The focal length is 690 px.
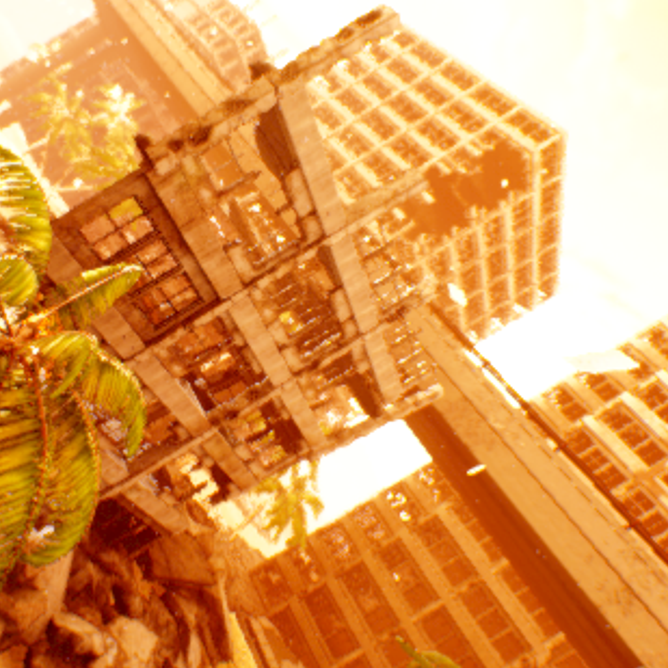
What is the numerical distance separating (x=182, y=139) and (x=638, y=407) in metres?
45.8

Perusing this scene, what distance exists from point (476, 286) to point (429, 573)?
3354cm

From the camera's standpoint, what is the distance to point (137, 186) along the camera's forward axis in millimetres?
14126

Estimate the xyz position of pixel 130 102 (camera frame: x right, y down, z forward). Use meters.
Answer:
(-22.27, -25.29, 70.97)

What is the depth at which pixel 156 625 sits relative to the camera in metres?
25.0

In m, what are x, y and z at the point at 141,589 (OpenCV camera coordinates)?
(-7.67, 9.88, 26.72)

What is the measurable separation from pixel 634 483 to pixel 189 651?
114 ft

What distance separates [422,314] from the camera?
38740mm

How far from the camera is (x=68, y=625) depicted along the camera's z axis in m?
19.0

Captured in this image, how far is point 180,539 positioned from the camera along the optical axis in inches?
1164

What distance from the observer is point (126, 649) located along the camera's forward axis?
68.3 ft

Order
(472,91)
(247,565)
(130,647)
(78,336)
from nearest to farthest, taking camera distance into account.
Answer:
(78,336) < (130,647) < (247,565) < (472,91)

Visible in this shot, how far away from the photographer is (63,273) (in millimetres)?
14498

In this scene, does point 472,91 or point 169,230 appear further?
point 472,91

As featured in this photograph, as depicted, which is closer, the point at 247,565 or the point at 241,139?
the point at 241,139

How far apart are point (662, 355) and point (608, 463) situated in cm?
1319

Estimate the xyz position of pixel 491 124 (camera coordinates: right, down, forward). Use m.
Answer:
(13.60, -19.28, 65.39)

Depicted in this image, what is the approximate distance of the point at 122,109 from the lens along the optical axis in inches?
2861

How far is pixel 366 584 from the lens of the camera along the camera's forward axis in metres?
49.6

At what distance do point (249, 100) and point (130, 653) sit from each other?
54.7 feet

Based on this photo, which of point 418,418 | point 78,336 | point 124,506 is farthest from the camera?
point 418,418

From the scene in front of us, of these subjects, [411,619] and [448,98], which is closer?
[411,619]

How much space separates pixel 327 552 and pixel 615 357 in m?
53.9
